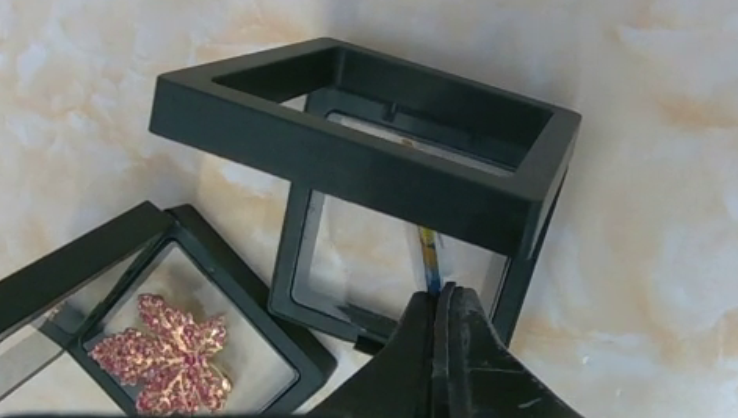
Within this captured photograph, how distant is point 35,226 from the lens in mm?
238

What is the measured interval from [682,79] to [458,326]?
8.4 cm

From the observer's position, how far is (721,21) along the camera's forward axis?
0.484 feet

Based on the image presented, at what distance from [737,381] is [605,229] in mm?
53

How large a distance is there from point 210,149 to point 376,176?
29mm

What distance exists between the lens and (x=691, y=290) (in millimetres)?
165

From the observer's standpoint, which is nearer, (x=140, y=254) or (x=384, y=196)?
(x=384, y=196)

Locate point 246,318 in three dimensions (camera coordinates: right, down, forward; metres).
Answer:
(-0.036, 0.033, 0.207)

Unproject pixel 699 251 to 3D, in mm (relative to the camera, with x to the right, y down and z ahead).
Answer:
(83, 11, 162)

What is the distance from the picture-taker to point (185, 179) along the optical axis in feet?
0.695

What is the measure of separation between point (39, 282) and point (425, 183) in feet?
0.333

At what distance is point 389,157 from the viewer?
10.7 cm

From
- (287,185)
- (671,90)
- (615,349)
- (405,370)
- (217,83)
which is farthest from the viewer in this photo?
(287,185)

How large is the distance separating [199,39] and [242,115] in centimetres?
9.5

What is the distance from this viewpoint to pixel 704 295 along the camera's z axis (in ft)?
0.538

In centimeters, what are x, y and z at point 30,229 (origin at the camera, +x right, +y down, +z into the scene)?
(-11.2, 0.7, 23.9)

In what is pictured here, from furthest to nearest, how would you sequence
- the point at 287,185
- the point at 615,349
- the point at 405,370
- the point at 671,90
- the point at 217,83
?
the point at 287,185 → the point at 615,349 → the point at 671,90 → the point at 217,83 → the point at 405,370

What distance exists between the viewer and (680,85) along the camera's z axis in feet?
0.506

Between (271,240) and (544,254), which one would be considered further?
(271,240)

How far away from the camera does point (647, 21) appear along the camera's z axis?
0.154 meters

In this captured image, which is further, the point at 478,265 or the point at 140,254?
the point at 140,254

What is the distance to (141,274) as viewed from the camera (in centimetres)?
21.4

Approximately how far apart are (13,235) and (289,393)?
112mm
